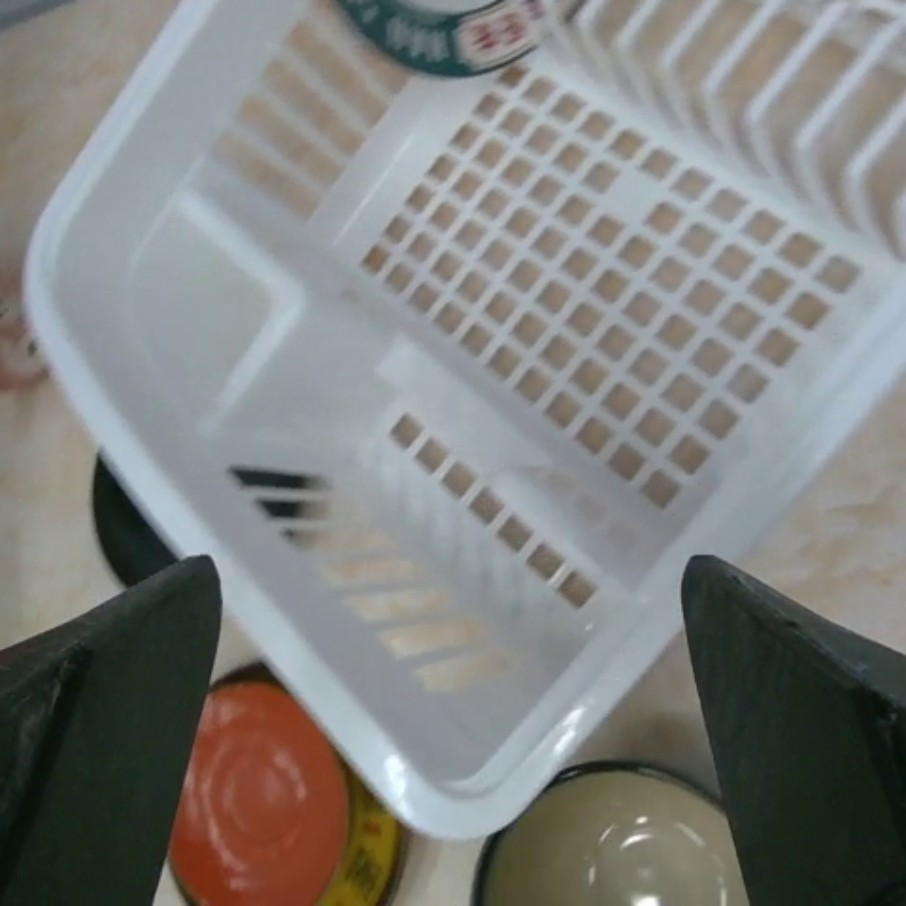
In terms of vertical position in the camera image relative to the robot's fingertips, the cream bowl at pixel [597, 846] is further down.
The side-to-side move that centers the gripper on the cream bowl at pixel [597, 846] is 2.3 inches right.
